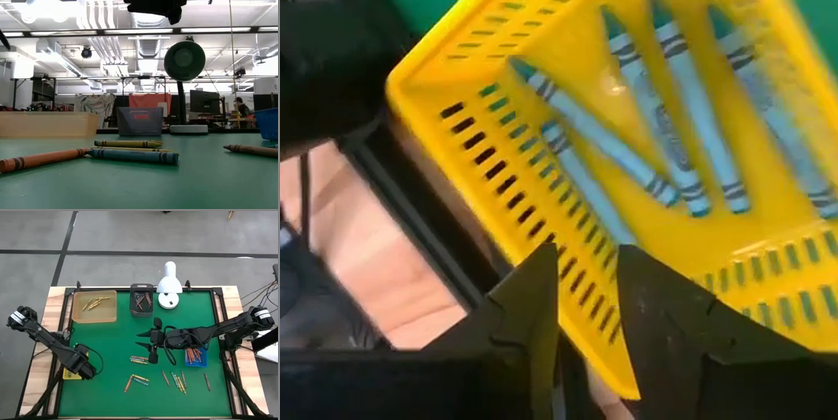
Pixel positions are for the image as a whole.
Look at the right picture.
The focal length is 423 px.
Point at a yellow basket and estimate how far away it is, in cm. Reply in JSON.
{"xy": [432, 71], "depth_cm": 14.6}
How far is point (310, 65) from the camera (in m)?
0.147
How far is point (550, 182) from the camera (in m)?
0.183
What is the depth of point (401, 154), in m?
0.229
